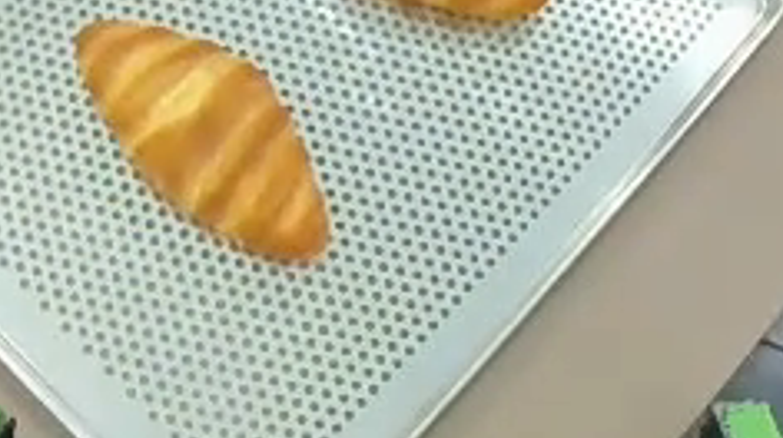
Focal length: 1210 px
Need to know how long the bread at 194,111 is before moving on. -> roughly 12.5 cm
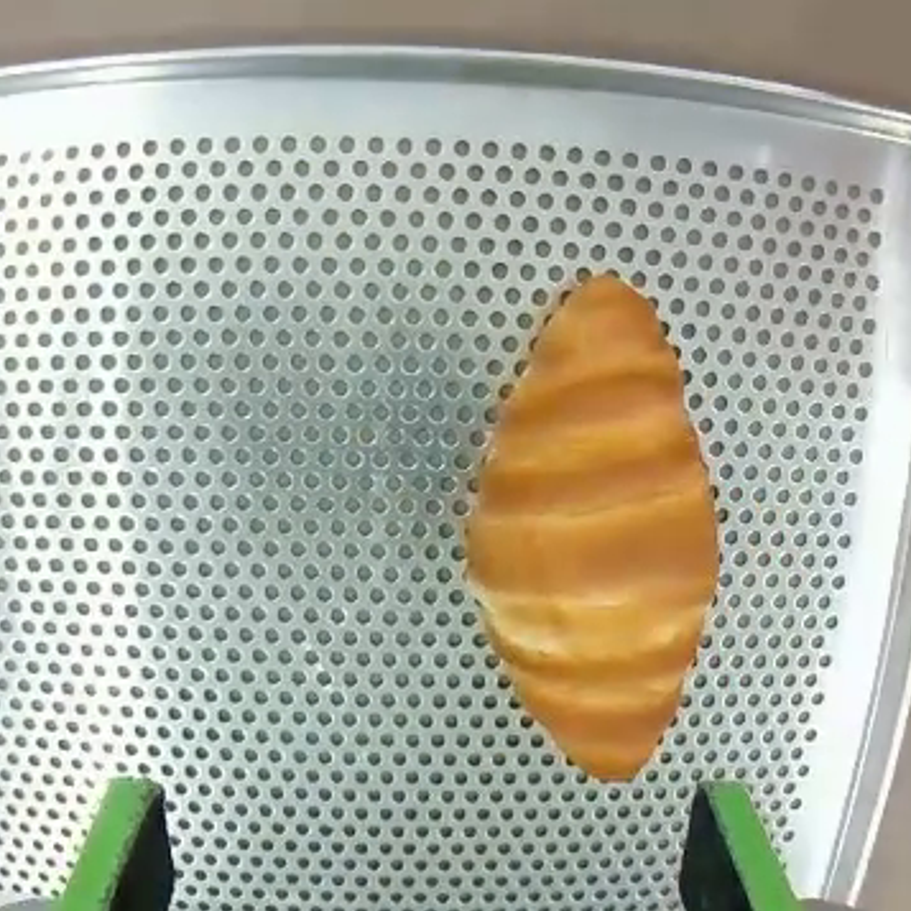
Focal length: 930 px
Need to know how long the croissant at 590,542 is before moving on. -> roughly 11.7 cm
